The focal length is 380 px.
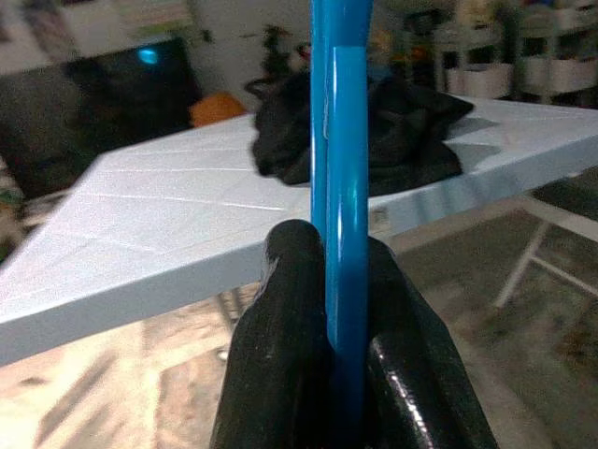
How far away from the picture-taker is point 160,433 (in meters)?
0.989

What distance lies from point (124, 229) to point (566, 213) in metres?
0.921

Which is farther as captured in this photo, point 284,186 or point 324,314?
point 284,186

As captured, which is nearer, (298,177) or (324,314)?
(324,314)

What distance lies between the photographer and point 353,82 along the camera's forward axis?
64 mm

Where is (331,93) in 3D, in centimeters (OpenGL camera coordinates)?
(0.5, 2.2, -6.5)

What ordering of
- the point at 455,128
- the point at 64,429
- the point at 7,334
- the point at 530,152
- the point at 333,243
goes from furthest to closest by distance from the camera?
the point at 64,429
the point at 455,128
the point at 530,152
the point at 7,334
the point at 333,243

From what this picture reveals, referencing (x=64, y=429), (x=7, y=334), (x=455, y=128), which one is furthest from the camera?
(x=64, y=429)

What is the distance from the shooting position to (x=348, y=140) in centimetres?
6.3

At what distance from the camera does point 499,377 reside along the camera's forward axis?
0.952 m

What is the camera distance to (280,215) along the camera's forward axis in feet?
1.236

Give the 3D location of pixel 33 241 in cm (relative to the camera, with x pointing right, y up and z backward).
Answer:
(-32.0, -2.2, -44.9)

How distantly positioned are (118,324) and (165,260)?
67 millimetres

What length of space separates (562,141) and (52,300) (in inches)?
21.40

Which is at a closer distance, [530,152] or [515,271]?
[530,152]

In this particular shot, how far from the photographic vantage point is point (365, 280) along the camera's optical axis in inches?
2.37

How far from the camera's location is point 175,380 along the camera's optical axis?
1137mm

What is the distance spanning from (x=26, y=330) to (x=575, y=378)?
3.648ft

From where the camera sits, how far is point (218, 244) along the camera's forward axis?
0.345 m

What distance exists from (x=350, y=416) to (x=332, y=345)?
1.2 centimetres

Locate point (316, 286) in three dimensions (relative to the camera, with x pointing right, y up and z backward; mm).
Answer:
(3, -11, -68)

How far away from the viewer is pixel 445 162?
1.281ft

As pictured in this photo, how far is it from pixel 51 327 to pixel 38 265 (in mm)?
100
